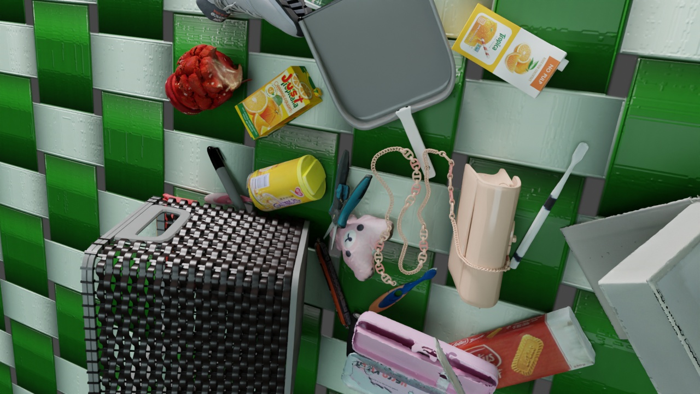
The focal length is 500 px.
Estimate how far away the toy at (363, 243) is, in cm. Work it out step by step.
Edges: (375, 216), (357, 279)
Physical size ≈ 9.6 cm
Apparent size = sqrt((375 - 357)^2 + (279 - 216)^2) = 66 px
Depth = focal length * physical size / apparent size = 500 * 9.6 / 66 = 72.7 cm
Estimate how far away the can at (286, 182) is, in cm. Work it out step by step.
Edges: (249, 196), (325, 173)
Physical size ≈ 11.9 cm
Apparent size = sqrt((325 - 249)^2 + (196 - 173)^2) = 79 px
Depth = focal length * physical size / apparent size = 500 * 11.9 / 79 = 75.3 cm
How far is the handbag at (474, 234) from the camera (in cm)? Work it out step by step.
Edges: (467, 165), (467, 303)
Physical size ≈ 17.3 cm
Apparent size = 303 - 165 = 138 px
Depth = focal length * physical size / apparent size = 500 * 17.3 / 138 = 62.7 cm
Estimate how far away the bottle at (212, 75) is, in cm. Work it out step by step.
Edges: (175, 108), (228, 56)
Physical size ≈ 11.2 cm
Apparent size = sqrt((228 - 175)^2 + (108 - 56)^2) = 74 px
Depth = focal length * physical size / apparent size = 500 * 11.2 / 74 = 75.7 cm
